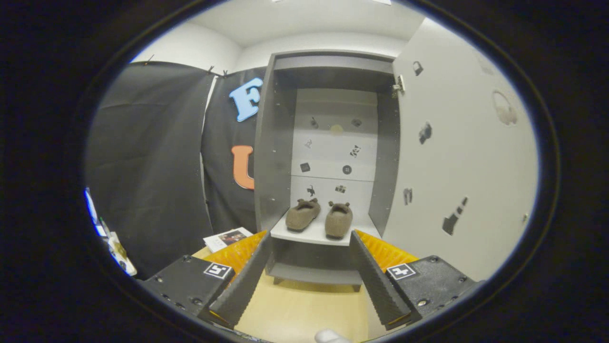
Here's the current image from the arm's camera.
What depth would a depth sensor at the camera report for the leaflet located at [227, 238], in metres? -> 0.649 m.
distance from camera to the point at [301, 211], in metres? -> 0.441 m.
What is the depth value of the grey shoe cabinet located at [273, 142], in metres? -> 0.444 m.
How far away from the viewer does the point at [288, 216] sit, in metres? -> 0.435 m.
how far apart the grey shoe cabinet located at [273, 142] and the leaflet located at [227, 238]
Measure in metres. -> 0.592 m.
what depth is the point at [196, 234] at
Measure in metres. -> 0.879 m.
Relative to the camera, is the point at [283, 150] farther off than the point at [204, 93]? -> No.
